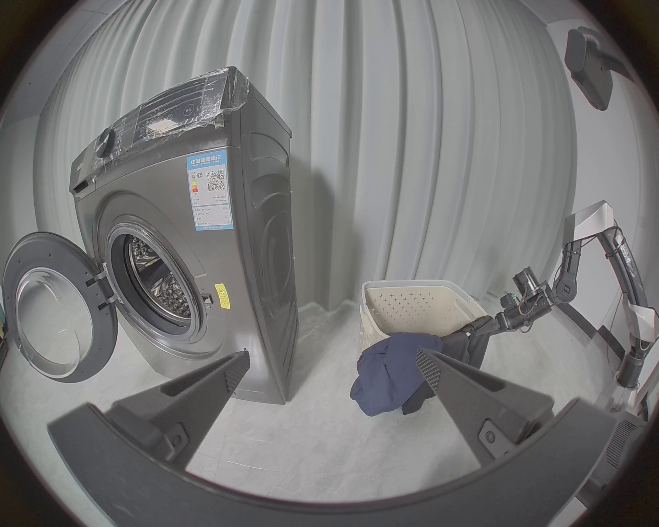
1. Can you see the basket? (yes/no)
Yes.
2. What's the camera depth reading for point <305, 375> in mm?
The distance from the camera to point <305, 375> is 633 mm.
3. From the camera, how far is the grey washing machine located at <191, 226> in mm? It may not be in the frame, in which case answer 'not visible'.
The camera sees the grey washing machine located at <191, 226> at a depth of 237 mm.
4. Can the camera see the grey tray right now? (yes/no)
No.
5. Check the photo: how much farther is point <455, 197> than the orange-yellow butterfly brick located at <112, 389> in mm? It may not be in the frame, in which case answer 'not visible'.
not visible
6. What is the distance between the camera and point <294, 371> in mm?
In this image, the depth of point <294, 371> is roughly 648 mm.
